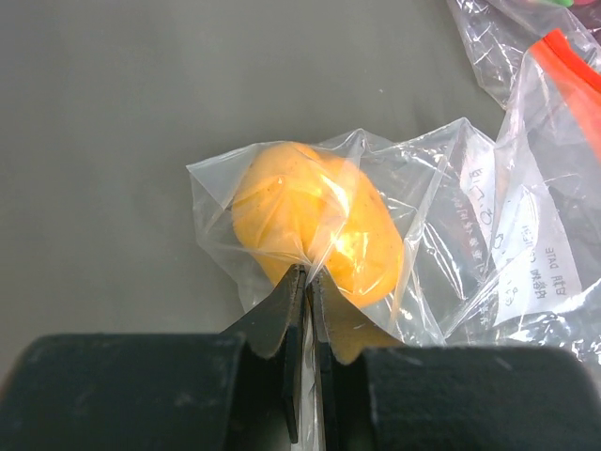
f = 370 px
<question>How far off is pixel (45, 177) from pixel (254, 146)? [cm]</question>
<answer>In the real scene, pixel (254, 146) and pixel (45, 177) are separated by 9.6 centimeters, point to point.</answer>
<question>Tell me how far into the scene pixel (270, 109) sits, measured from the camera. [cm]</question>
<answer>Measured from the camera, pixel (270, 109) is 20.1 centimeters away.</answer>
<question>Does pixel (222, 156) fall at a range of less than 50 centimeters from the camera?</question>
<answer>Yes</answer>
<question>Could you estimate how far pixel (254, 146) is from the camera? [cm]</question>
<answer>Pixel (254, 146) sits 19.1 centimeters from the camera.</answer>
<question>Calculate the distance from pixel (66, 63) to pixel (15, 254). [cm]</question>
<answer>Measured in 3D, the distance from pixel (66, 63) to pixel (15, 254) is 8.9 centimeters.</answer>
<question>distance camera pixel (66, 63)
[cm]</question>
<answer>In camera coordinates, pixel (66, 63) has a depth of 16.6 centimeters.</answer>
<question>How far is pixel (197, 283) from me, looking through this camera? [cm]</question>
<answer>From the lens, pixel (197, 283) is about 18.4 centimeters away.</answer>
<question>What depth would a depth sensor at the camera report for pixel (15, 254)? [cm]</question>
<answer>Pixel (15, 254) lies at roughly 15.7 centimeters from the camera.</answer>
